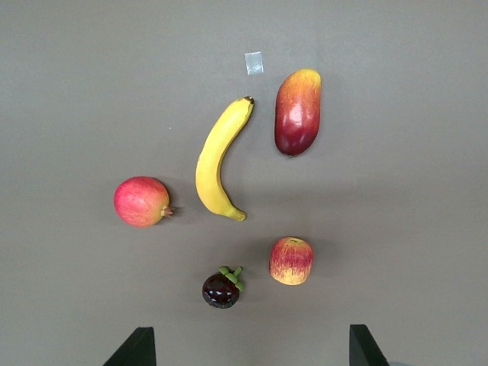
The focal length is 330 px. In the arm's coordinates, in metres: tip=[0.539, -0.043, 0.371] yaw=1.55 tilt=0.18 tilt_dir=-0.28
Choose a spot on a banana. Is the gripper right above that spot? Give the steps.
Banana: at (218, 162)
Spot straight below the gripper: (279, 185)
Offset right in the picture: about -0.089 m
Offset up in the picture: about 0.041 m
Picture right, in the arm's axes = (cos(yaw), sin(yaw)) = (cos(1.55), sin(1.55)) = (0.021, 1.000)
Picture up, in the arm's axes = (-sin(yaw), cos(yaw)) = (-1.000, 0.021)
Move = offset right * picture right + offset up * picture up = -0.089 * (0.021, 1.000) + 0.041 * (-1.000, 0.021) = (-0.043, -0.088) m
Goal = tip + move = (0.539, -0.043) + (-0.043, -0.088) = (0.496, -0.131) m
Length of the move = sqrt((-0.043)^2 + (-0.088)^2) = 0.098 m
Lined up (within 0.02 m)? 0.098 >= 0.02, so no
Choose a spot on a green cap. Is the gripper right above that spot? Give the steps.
Green cap: at (239, 286)
Spot straight below the gripper: (279, 185)
Offset right in the picture: about -0.068 m
Offset up in the picture: about -0.164 m
Picture right, in the arm's axes = (cos(yaw), sin(yaw)) = (cos(1.55), sin(1.55)) = (0.021, 1.000)
Picture up, in the arm's axes = (-sin(yaw), cos(yaw)) = (-1.000, 0.021)
Move = offset right * picture right + offset up * picture up = -0.068 * (0.021, 1.000) + (-0.164) * (-1.000, 0.021) = (0.163, -0.071) m
Goal = tip + move = (0.539, -0.043) + (0.163, -0.071) = (0.702, -0.114) m
Length of the move = sqrt(0.163^2 + (-0.071)^2) = 0.178 m
Lined up (within 0.02 m)? 0.178 >= 0.02, so no
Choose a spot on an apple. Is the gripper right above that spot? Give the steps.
Apple: at (291, 260)
Spot straight below the gripper: (279, 185)
Offset right in the picture: about 0.018 m
Offset up in the picture: about -0.104 m
Picture right, in the arm's axes = (cos(yaw), sin(yaw)) = (cos(1.55), sin(1.55)) = (0.021, 1.000)
Picture up, in the arm's axes = (-sin(yaw), cos(yaw)) = (-1.000, 0.021)
Move = offset right * picture right + offset up * picture up = 0.018 * (0.021, 1.000) + (-0.104) * (-1.000, 0.021) = (0.104, 0.016) m
Goal = tip + move = (0.539, -0.043) + (0.104, 0.016) = (0.643, -0.027) m
Length of the move = sqrt(0.104^2 + 0.016^2) = 0.105 m
Lined up (within 0.02 m)? 0.105 >= 0.02, so no
